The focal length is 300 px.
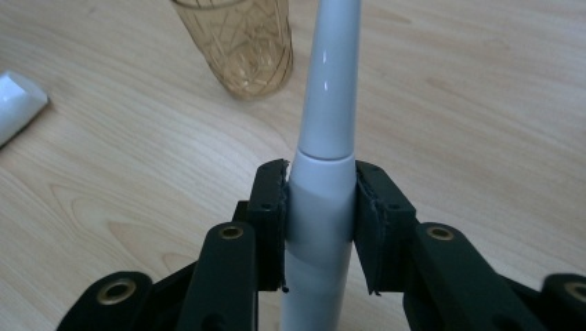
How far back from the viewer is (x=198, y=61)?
11.27 inches

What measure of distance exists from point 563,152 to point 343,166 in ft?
0.74

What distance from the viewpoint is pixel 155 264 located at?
0.731ft

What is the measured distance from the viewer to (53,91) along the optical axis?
0.29 meters

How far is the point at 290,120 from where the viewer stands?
9.91 inches

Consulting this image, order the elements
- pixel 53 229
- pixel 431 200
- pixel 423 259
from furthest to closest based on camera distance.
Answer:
pixel 53 229
pixel 431 200
pixel 423 259

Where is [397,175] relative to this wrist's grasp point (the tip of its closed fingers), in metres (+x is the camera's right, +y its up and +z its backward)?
(0.070, -0.001, -0.112)

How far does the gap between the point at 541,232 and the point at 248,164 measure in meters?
0.21

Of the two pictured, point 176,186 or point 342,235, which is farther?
point 176,186

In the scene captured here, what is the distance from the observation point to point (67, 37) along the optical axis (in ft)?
1.05

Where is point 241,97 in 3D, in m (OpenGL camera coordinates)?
(-0.045, 0.060, -0.263)

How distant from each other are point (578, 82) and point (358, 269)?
8.89 inches

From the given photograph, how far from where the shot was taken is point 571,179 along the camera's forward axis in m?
0.21

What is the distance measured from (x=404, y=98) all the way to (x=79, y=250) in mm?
286

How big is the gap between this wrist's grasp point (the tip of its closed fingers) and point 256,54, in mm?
143

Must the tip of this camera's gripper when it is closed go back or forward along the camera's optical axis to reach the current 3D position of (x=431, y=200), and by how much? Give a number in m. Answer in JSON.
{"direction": "forward", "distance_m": 0.103}

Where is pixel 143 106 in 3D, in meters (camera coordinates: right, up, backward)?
(-0.137, 0.054, -0.275)

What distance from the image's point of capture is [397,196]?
79 mm

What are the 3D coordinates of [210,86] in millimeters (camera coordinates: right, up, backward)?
(-74, 72, -274)

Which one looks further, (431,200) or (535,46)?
(535,46)

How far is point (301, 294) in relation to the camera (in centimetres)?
9.8

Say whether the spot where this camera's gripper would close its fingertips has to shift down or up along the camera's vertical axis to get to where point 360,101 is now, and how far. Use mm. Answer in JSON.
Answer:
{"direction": "up", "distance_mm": 60}

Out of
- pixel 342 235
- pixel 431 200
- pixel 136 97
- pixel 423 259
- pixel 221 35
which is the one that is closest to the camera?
pixel 423 259

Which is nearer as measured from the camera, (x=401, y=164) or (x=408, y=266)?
(x=408, y=266)

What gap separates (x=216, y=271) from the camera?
5.8 centimetres

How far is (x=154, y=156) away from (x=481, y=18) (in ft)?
1.02

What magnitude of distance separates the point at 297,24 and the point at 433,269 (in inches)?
10.90
